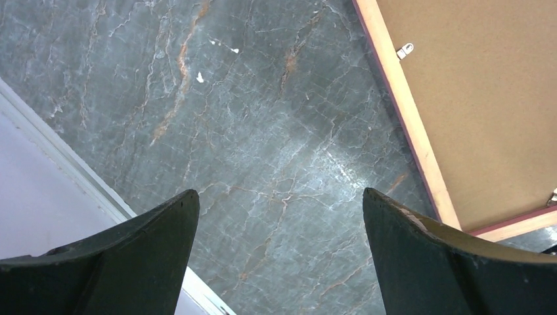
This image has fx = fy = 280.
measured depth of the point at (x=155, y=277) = 97 millimetres
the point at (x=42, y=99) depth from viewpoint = 324 millimetres
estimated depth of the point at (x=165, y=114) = 313 millimetres
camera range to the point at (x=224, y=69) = 291 millimetres
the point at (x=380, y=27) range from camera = 245 millimetres
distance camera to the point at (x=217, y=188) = 333 millimetres
